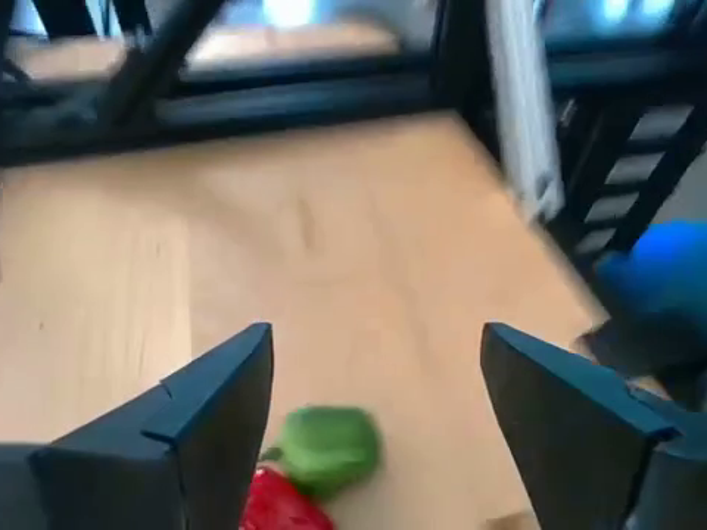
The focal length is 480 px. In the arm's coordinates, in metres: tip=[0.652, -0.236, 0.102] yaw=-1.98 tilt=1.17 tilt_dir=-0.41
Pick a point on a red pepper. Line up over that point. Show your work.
Red pepper: at (279, 508)
Where the gripper would land: (364, 479)
Gap right in the image ≈ -0.027 m
Gap up in the image ≈ -0.011 m
Image right, in the arm's axes = (cos(yaw), sin(yaw)) = (cos(-1.98), sin(-1.98)) = (-0.398, -0.917)
Image up, in the arm's axes = (-sin(yaw), cos(yaw)) = (0.917, -0.398)
Move = gap right × image right + gap up × image up = -0.027 × (-0.398, -0.917) + (-0.011) × (0.917, -0.398) = (0.001, 0.029) m
New position = tip + move = (0.652, -0.236) + (0.001, 0.029) = (0.653, -0.207) m
Distance to move = √(0.001² + 0.029²) = 0.029 m
Already lined up (within 0.02 m)? 0.029 ≥ 0.02, so no
